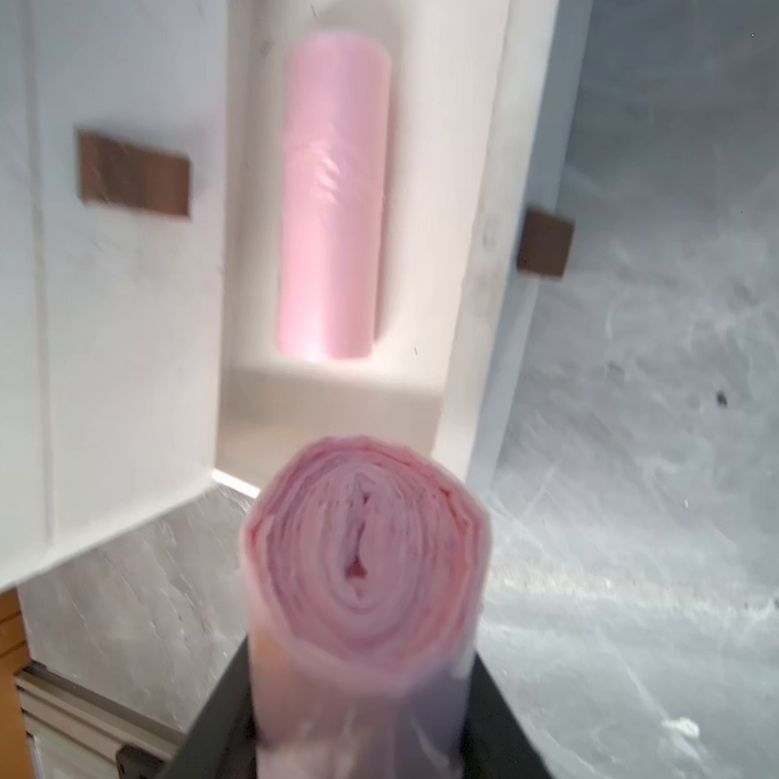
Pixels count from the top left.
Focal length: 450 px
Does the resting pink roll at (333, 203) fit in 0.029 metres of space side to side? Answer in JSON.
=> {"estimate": false}
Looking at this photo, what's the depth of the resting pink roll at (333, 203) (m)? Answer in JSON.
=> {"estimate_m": 0.199}
